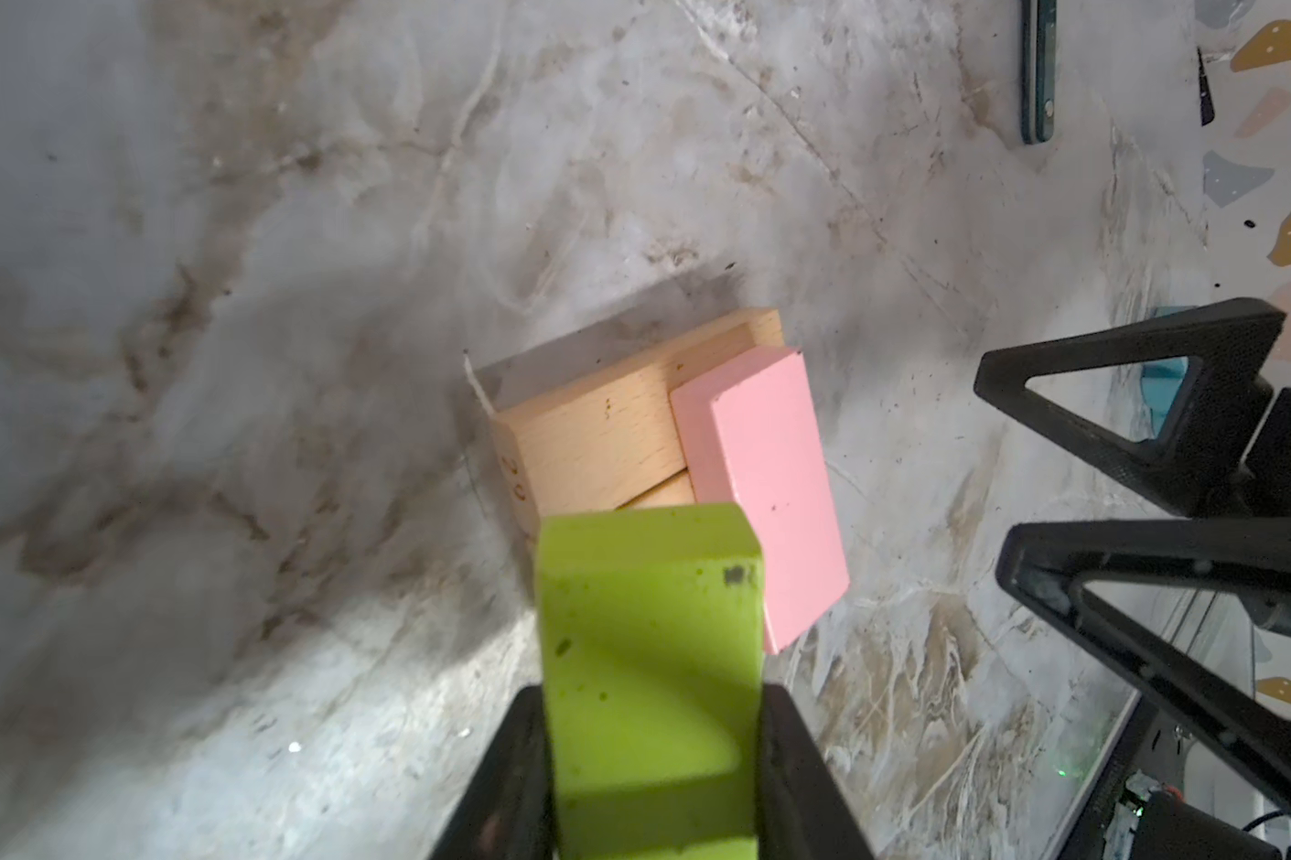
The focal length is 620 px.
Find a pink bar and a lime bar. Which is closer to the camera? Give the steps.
Pink bar: at (742, 410), depth ≈ 13.0 cm
Lime bar: at (650, 582), depth ≈ 7.9 cm
Compare the depths: 7.9 < 13.0
Closer: lime bar
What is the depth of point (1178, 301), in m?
0.38
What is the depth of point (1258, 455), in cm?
18.6
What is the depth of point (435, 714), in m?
0.12
